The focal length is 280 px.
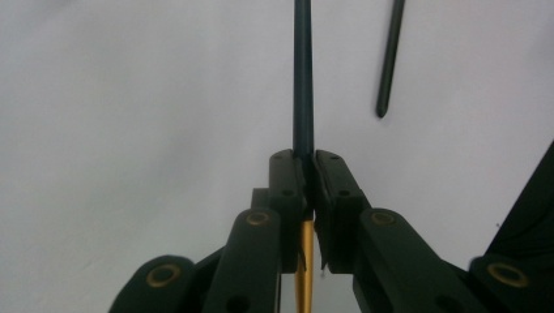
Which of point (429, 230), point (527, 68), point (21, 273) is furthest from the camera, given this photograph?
point (527, 68)

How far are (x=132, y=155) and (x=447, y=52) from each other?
0.730 ft

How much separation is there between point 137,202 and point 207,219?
0.127ft

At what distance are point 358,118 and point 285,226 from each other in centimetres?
13.0

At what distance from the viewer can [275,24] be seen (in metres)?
0.181

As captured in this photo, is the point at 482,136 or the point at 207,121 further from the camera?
the point at 482,136

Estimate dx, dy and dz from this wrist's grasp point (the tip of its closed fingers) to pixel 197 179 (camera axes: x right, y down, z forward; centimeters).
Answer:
(-5.5, 0.6, 4.9)

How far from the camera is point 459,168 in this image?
7.71 inches

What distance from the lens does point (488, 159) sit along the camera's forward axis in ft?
0.659

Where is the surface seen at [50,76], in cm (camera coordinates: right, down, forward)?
(-12.4, -4.4, 15.4)

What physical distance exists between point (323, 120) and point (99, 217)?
0.139 meters

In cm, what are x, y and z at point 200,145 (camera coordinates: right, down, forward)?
(-4.5, -0.7, 16.5)

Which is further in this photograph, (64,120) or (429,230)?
(429,230)

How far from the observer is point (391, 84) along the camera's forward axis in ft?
0.616

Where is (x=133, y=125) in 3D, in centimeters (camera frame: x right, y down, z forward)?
(-8.1, -1.7, 15.9)

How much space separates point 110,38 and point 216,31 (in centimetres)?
6.0

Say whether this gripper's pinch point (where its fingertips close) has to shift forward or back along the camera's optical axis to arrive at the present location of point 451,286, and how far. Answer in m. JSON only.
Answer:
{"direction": "back", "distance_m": 0.065}

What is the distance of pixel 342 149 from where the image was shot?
0.181 metres

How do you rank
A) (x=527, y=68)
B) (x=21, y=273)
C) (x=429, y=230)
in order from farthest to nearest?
(x=527, y=68) > (x=429, y=230) > (x=21, y=273)

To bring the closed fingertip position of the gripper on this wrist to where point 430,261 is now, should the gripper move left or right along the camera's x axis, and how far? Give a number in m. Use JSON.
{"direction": "right", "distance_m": 0.020}

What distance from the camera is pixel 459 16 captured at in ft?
0.687

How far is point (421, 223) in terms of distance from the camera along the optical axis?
0.611 feet

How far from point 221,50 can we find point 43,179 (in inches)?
4.73

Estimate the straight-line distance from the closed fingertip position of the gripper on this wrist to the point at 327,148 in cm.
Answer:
7.0

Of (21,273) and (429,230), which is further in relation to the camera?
(429,230)

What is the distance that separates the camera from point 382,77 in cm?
18.9

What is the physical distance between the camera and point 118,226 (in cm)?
15.2
